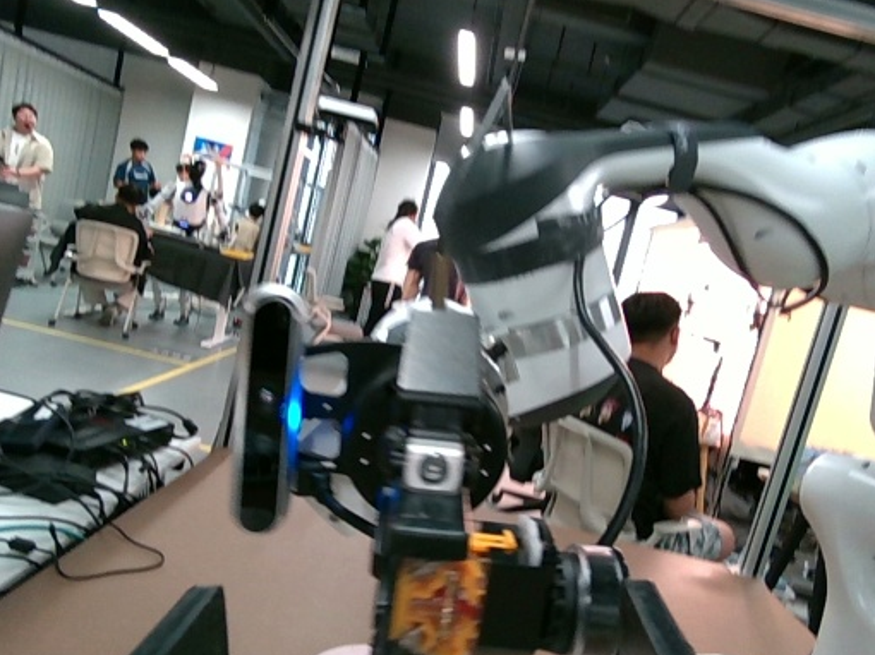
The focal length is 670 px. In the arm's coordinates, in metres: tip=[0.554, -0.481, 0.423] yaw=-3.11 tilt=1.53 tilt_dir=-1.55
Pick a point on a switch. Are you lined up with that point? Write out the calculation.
Switch: pixel (436, 609)
Going straight down, the gripper lands: below the picture
Gap right in the picture ≈ 0.005 m
Gap up in the picture ≈ 0.016 m
Picture right, in the arm's axes = (cos(yaw), sin(yaw)) = (cos(-3.11), sin(-3.11)) = (-1.000, -0.032)
Picture up, in the arm's axes = (-sin(yaw), cos(yaw)) = (0.032, -1.000)
Move = gap right · picture right + gap up · picture up = 0.005 · (-1.000, -0.032) + 0.016 · (0.032, -1.000) = (-0.004, -0.016) m
Target = tip + move = (0.554, -0.481) + (-0.004, -0.016) = (0.550, -0.497) m
Distance to move = √((-0.004)² + (-0.016)²) = 0.016 m
Lined up (within 0.02 m)? 0.016 < 0.02, so yes
